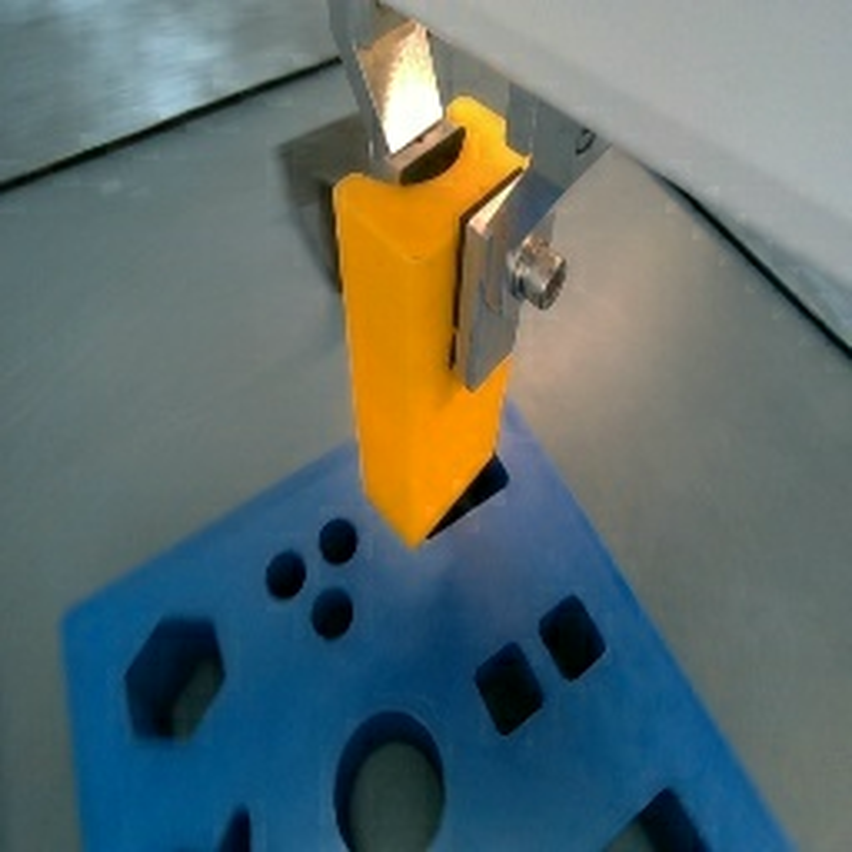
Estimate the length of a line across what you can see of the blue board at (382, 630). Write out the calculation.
Real size ≈ 25.8 cm
Endpoints: (64, 630), (653, 630)
Size in the image = 653 - 64 = 589 px
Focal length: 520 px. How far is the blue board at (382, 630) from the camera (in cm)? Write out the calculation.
Depth = focal length × real size / size in the image = 520 × 25.8 / 589 = 22.8 cm
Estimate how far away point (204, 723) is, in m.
0.210
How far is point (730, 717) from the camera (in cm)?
25.4
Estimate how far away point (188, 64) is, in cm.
48.2
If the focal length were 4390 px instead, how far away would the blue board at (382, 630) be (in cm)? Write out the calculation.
Depth = focal length × real size / size in the image = 4390 × 25.8 / 589 = 192.3 cm
